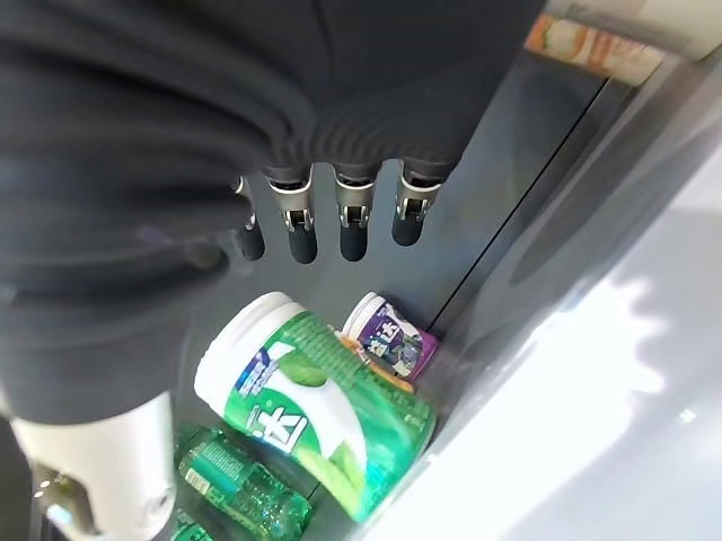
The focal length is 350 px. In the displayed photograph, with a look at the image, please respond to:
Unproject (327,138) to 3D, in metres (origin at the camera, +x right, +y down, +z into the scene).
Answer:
(-0.003, -0.030, 0.071)

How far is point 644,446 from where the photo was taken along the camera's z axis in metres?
0.095

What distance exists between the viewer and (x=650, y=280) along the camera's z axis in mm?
82

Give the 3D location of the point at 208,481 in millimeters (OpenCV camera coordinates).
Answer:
(-151, 216, 399)

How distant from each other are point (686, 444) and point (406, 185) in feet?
0.354

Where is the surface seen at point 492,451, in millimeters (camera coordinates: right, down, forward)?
(45, 49, 107)

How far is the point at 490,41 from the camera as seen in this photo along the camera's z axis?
0.179ft

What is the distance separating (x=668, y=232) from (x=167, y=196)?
0.101 meters

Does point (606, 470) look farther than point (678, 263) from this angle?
Yes

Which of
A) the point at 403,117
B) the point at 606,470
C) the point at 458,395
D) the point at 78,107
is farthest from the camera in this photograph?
the point at 458,395

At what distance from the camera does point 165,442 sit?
7.2 centimetres

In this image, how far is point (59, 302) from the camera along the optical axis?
0.049 meters

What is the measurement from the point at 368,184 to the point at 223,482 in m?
0.392

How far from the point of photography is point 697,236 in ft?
0.251

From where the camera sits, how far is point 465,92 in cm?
6.5

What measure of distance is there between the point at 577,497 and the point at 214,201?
0.416 feet

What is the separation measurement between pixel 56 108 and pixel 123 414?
4.7 cm

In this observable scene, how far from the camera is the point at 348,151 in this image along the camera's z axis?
0.076m

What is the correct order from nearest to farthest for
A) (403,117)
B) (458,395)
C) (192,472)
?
(403,117)
(458,395)
(192,472)

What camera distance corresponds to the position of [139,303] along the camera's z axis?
0.178 feet

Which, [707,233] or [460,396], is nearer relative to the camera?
[707,233]

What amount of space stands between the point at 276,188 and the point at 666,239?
0.380ft

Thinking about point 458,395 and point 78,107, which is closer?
point 78,107
